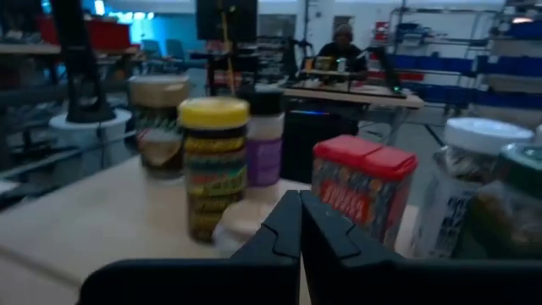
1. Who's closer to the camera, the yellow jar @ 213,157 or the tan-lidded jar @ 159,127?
the yellow jar
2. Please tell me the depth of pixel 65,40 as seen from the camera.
1371 millimeters
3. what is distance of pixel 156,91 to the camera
261 millimeters
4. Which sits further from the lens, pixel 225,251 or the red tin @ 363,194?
the red tin @ 363,194
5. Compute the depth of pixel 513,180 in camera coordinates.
130 millimeters
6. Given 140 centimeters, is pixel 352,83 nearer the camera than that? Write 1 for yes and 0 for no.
0
